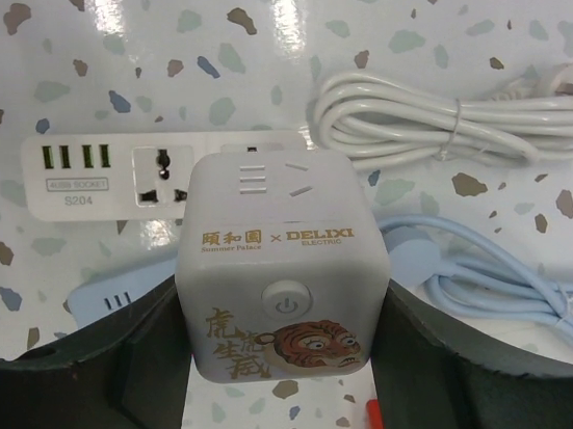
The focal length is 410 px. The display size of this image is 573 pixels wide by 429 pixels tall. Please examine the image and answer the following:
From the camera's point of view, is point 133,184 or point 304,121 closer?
point 133,184

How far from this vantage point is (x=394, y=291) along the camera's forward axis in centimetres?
11.6

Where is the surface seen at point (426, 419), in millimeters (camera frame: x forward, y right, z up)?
(81, 29, -42)

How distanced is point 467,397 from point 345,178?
7.8 centimetres

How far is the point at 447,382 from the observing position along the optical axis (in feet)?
0.23

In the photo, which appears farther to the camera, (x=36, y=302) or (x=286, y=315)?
(x=36, y=302)

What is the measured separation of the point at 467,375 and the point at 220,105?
0.730ft

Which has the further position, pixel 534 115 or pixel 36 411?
pixel 534 115

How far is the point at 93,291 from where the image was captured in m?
0.24

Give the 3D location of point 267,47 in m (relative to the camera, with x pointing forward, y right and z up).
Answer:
(0.249, -0.011, 0.101)

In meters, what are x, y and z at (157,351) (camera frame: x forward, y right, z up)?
(0.098, -0.031, -0.033)

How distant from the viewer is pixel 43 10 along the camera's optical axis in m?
0.24

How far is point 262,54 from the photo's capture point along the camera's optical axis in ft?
0.82

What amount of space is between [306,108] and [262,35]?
50mm

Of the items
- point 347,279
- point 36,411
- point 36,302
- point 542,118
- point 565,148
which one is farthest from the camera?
point 36,302

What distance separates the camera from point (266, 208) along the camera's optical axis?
0.12 metres

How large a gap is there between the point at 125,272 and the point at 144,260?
2.4 centimetres

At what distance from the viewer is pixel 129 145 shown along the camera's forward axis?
0.23m

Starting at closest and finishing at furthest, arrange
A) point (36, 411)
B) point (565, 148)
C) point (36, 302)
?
point (36, 411), point (565, 148), point (36, 302)

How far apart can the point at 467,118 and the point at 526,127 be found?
3.3 cm

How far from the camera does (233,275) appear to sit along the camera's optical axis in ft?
0.34

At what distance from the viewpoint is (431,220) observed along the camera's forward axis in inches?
9.78

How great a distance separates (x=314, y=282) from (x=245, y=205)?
0.03m
